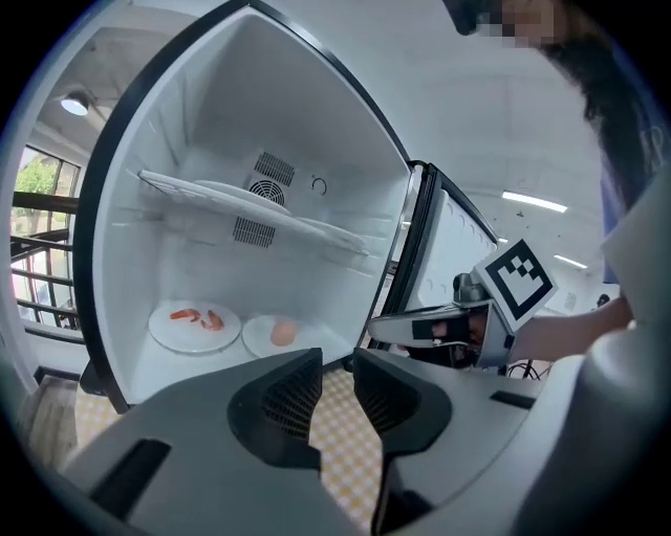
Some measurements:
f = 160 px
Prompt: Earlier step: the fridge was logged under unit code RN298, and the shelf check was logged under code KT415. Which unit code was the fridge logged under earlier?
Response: The fridge was logged under unit code RN298.

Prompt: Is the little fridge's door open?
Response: Yes, it's open.

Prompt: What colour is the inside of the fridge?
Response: White.

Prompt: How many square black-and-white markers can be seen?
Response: One.

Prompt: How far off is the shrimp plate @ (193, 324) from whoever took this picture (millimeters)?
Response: 201 mm

